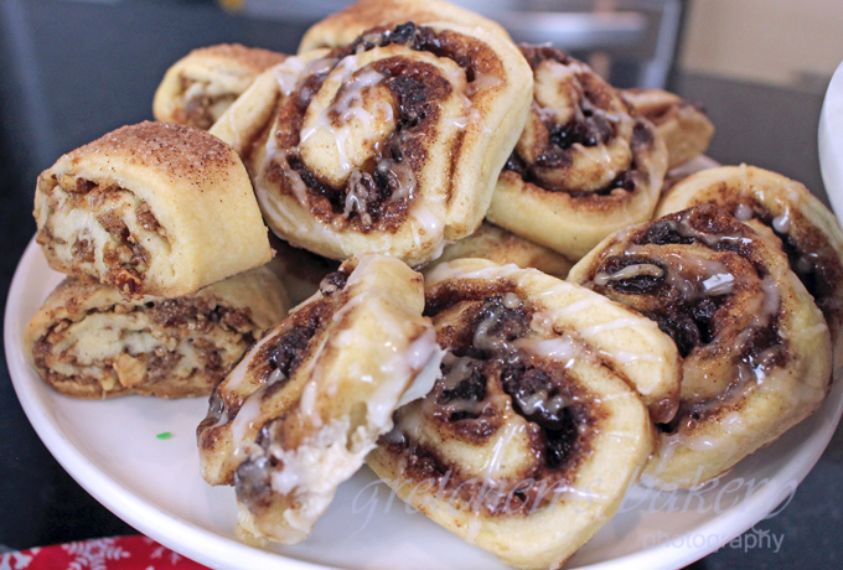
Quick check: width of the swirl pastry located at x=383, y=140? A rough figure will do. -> Roughly 7 centimeters
